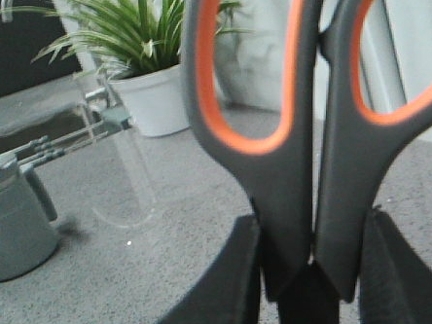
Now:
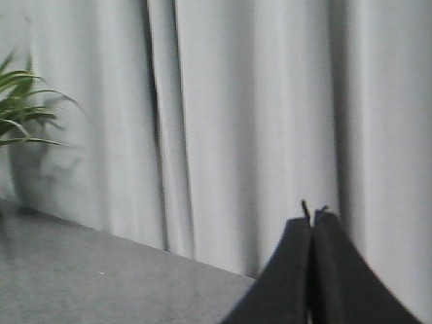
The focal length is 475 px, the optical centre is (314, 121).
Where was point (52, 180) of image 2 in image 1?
[250, 71]
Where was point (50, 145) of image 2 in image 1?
[242, 35]
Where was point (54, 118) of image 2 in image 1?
[240, 6]
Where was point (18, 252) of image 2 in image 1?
hidden
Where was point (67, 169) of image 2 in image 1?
[263, 58]
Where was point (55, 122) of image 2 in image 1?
[242, 10]
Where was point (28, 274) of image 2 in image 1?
hidden
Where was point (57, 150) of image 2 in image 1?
[250, 39]
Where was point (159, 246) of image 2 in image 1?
hidden
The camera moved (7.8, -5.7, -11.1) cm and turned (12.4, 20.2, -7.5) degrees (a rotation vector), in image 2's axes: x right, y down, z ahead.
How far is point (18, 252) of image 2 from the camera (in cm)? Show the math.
In image 1: hidden, so can't triangulate
Depth ≈ 83.5 cm
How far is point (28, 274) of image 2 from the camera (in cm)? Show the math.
In image 1: hidden, so can't triangulate
Depth ≈ 75.1 cm
